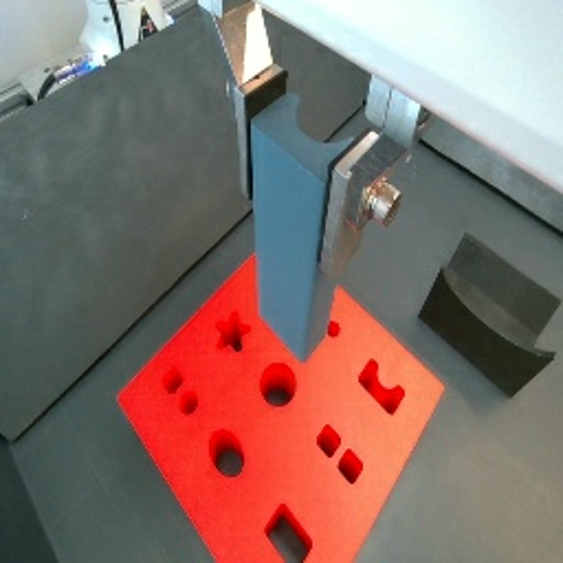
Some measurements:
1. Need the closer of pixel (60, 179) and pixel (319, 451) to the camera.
Looks like pixel (319, 451).
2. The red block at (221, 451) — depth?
Looks like 345 mm.
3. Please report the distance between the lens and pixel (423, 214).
511 mm from the camera.
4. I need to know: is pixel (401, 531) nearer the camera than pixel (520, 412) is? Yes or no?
yes
